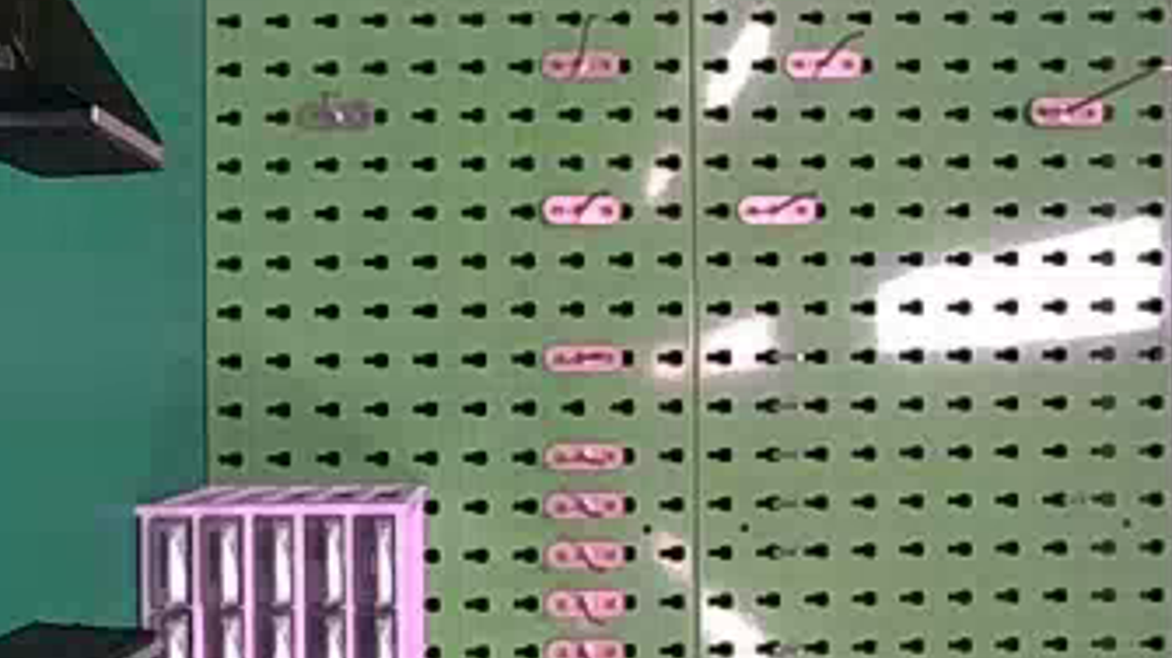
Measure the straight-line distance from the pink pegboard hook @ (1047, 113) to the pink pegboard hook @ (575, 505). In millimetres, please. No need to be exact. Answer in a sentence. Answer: The segment joining the pink pegboard hook @ (1047, 113) and the pink pegboard hook @ (575, 505) has a length of 628 mm.
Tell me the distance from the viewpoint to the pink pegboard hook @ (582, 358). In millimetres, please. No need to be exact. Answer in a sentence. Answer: Along the camera's viewing axis, the pink pegboard hook @ (582, 358) is 770 mm out.
